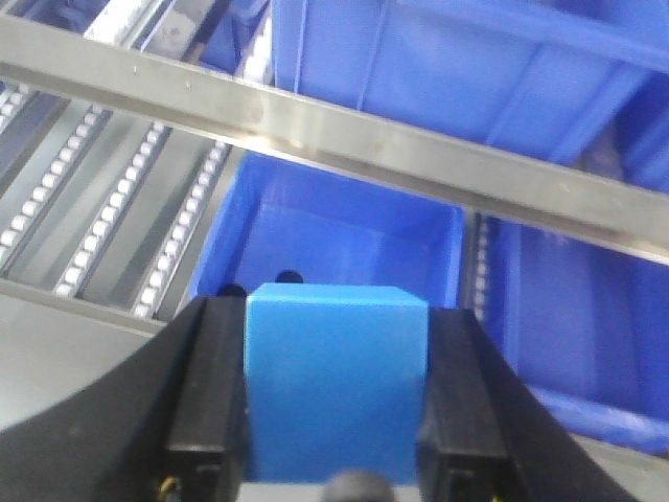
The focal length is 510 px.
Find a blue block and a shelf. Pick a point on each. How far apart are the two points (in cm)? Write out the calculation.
Blue block: pixel (335, 397), depth ≈ 9.8 cm
Shelf: pixel (345, 135), depth ≈ 53.7 cm
Difference in the image plane ≈ 13.0 cm
Depth difference = 53.7 - 9.8 = 43.9 cm
Straight-line distance = √(difference in the image plane² + depth difference²) = √(13.0² + 43.9²) = 45.8 cm
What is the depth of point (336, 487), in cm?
10.7
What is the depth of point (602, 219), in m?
0.532
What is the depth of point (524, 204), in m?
0.550
